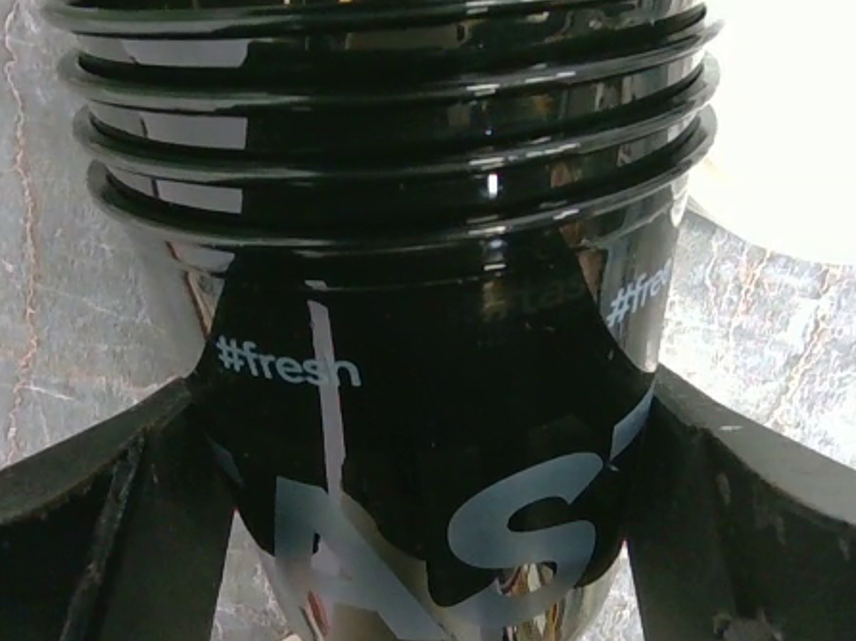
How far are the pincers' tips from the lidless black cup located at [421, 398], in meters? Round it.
0.06 m

